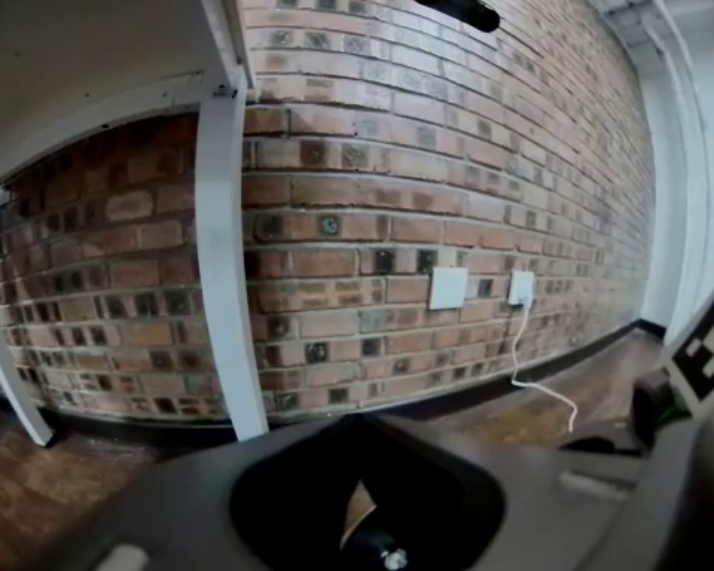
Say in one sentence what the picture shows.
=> A wide-angle view shows a brick wall with two white wall plates, a white cable hanging from one of them, and white table legs on the left.
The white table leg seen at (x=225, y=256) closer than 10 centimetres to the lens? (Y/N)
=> N
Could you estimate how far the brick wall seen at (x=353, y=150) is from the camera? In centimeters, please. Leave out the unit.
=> 35.3
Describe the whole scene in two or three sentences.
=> A brick wall in mixed reds, browns and dark tones fills most of the view, with a black baseboard and a brown floor below it. White legs and the underside of a table are on the left, while two white plates are on the wall to the right, one with a white cable running down to the floor. Dark gripper parts fill the bottom of the view, and part of a black-and-white pattern shows at the right edge.
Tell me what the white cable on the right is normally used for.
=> Carrying power to a device
